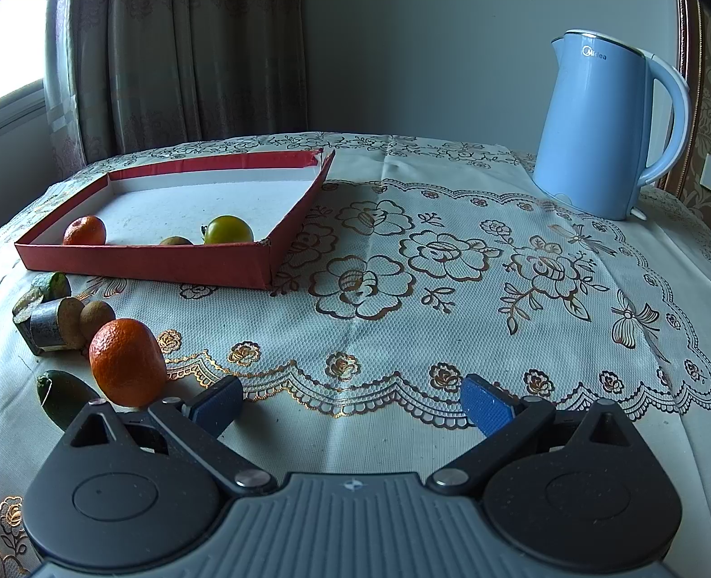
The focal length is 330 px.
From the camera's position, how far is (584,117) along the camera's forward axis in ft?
0.954

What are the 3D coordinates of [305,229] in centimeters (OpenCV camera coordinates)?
(-4.1, -4.9, 27.2)

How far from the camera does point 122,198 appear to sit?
14.02 inches

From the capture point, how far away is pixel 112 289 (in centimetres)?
21.3

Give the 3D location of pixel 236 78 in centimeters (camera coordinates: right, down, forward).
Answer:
(-38.5, -69.0, 90.3)

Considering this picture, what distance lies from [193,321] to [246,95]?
108.3cm

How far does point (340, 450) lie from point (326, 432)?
0.035 feet

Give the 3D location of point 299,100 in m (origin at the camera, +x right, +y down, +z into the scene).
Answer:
(-0.215, -0.730, 1.148)

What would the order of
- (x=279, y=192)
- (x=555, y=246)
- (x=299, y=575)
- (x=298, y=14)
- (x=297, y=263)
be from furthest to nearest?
(x=298, y=14) > (x=279, y=192) > (x=555, y=246) > (x=297, y=263) > (x=299, y=575)

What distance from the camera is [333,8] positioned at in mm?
895

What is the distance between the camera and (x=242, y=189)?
0.336m

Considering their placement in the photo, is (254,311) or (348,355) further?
(254,311)

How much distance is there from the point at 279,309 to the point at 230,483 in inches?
5.82

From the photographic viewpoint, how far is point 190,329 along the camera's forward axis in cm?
18.5

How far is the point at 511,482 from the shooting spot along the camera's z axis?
1.99 inches

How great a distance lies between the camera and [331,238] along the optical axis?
260 millimetres

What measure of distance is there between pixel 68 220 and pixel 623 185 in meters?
0.675

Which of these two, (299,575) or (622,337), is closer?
(299,575)

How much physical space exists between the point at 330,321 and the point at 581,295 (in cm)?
18.3

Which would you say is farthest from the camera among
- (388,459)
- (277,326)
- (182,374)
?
(277,326)

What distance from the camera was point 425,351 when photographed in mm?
174

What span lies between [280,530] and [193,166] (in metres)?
0.401

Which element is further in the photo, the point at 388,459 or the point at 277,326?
the point at 277,326
